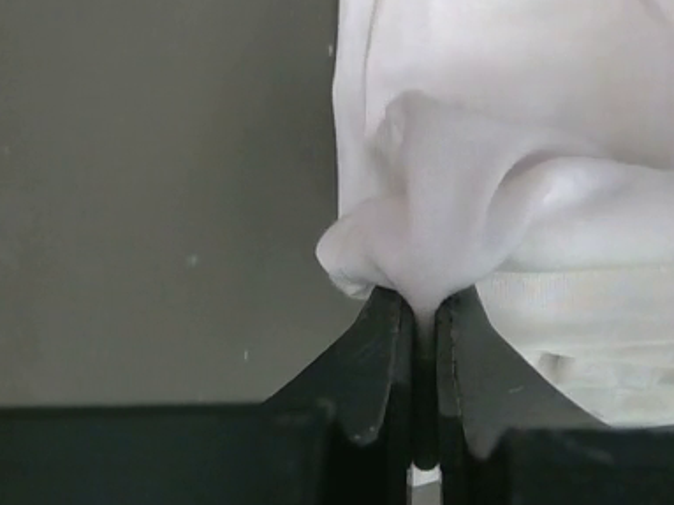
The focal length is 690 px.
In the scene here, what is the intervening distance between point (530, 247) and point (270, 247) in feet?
0.439

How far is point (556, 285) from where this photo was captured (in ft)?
0.496

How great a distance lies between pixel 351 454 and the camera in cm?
4.6

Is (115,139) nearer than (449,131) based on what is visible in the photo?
No

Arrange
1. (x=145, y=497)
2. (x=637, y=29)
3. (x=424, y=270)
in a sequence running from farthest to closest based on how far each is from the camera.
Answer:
(x=637, y=29)
(x=424, y=270)
(x=145, y=497)

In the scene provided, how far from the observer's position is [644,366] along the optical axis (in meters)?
0.159

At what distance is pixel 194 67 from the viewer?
25.3 centimetres

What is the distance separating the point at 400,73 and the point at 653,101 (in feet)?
0.319

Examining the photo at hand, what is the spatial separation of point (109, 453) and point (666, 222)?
0.142 m

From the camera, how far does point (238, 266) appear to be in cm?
26.1

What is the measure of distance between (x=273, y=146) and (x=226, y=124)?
0.019 metres

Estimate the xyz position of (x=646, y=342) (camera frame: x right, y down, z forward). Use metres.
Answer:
(0.072, 0.021, 0.155)

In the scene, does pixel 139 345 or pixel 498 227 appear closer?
pixel 498 227

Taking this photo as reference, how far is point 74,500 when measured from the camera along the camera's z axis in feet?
0.113

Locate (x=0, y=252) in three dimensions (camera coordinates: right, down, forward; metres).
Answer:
(-0.116, -0.001, 0.255)

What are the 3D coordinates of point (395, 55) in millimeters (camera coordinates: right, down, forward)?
(21, -72, 246)

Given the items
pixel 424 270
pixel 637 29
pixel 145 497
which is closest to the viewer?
pixel 145 497

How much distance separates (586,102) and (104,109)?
176mm

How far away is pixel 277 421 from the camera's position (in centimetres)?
3.5

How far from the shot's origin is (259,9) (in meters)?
0.252

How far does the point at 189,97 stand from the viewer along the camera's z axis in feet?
0.832

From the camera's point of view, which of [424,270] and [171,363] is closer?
[424,270]

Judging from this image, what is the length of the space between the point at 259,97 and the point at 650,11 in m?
0.151
